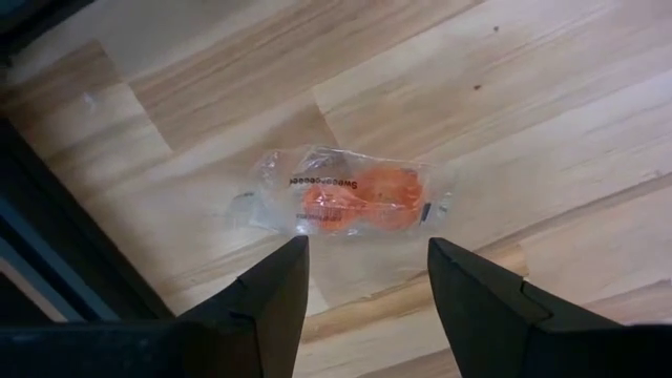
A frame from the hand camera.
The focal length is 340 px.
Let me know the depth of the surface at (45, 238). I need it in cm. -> 11.8 centimeters
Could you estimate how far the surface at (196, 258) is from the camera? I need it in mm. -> 141 millimeters
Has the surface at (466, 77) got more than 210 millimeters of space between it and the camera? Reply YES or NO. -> NO
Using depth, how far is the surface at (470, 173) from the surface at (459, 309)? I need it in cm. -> 5.6 centimeters
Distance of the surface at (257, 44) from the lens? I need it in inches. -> 4.3 inches
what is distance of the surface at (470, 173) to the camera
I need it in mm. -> 123 millimeters
